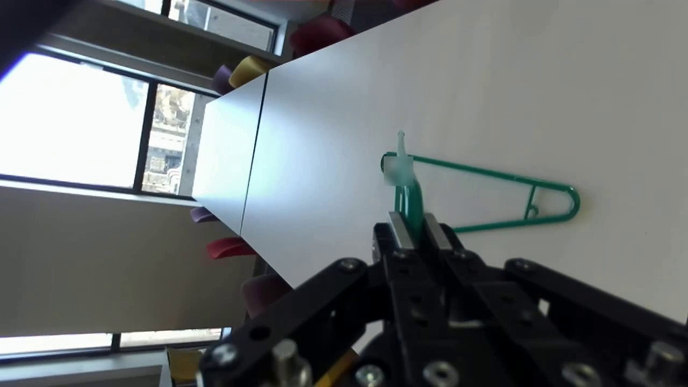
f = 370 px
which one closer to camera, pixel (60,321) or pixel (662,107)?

pixel (662,107)

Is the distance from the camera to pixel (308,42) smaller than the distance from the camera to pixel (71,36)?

yes

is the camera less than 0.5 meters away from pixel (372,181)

no

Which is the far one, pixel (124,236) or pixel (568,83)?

pixel (124,236)

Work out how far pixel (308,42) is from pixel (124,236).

about 2.65 meters

